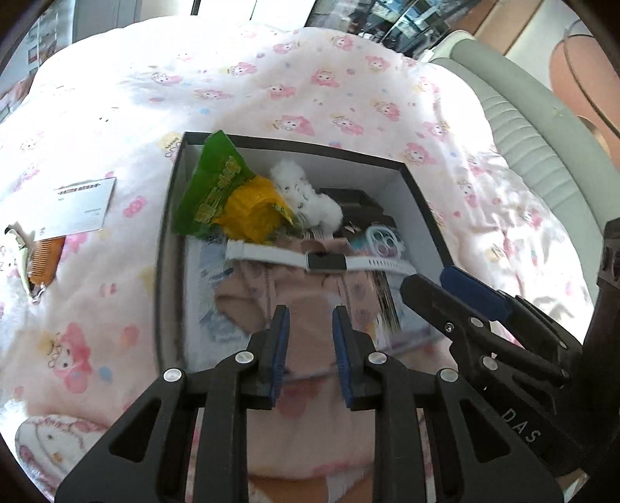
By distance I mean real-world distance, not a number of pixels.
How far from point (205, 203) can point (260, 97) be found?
1.200 feet

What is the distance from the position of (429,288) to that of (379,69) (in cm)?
82.3

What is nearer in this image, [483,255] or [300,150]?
[300,150]

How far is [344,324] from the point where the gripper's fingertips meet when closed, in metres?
0.035

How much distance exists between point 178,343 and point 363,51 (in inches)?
36.60

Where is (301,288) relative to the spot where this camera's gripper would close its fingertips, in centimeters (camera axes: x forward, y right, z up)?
(9.2, -0.6, 0.1)

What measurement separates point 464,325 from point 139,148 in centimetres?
42.4

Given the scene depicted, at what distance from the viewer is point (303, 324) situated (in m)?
0.212

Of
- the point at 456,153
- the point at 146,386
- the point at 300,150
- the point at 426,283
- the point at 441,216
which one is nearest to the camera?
the point at 426,283

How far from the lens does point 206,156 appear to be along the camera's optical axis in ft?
0.633

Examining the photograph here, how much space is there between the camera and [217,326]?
199 millimetres

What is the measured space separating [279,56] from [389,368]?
0.773m

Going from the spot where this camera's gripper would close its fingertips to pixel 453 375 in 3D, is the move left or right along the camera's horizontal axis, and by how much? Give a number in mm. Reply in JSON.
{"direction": "right", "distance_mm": 50}

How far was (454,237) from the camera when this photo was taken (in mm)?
413

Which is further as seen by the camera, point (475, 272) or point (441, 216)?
point (441, 216)

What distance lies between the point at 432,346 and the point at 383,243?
0.163 metres

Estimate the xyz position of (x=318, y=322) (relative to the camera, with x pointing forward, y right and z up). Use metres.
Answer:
(0.216, 0.009, -0.066)

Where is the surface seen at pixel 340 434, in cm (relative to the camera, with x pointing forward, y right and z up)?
(19.6, 3.4, -19.3)

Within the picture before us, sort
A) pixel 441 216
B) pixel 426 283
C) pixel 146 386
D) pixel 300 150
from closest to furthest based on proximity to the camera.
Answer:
pixel 426 283 → pixel 146 386 → pixel 300 150 → pixel 441 216

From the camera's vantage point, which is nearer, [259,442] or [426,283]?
[426,283]

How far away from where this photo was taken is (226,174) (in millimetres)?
222

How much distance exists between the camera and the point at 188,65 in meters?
0.429

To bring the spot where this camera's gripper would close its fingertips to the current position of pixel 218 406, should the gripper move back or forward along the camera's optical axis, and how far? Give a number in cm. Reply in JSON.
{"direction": "back", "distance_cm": 7.7}

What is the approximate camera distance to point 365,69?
1.937ft

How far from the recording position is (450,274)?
0.149m

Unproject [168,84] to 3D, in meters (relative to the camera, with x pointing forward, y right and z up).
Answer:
(0.363, -0.314, 0.378)

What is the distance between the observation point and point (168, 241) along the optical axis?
0.571ft
